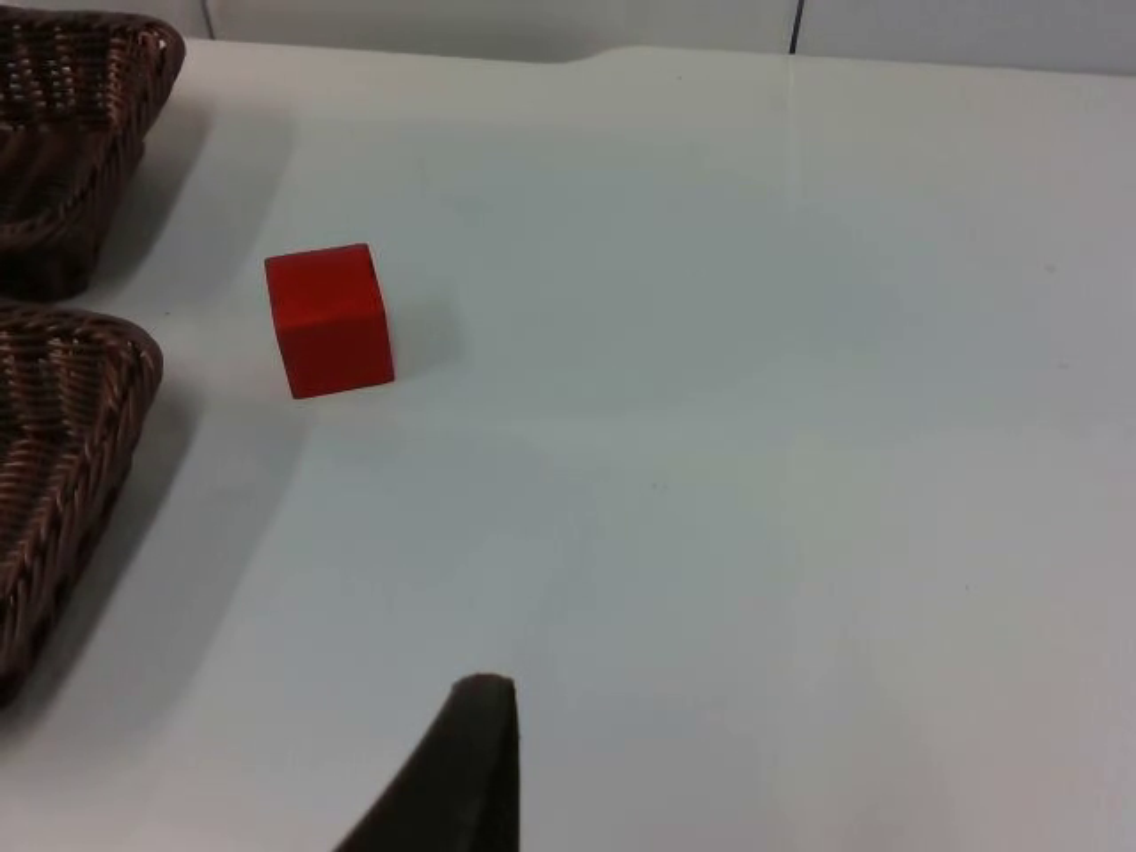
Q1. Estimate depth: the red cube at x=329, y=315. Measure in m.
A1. 0.486 m

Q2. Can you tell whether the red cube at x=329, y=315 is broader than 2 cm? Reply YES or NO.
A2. YES

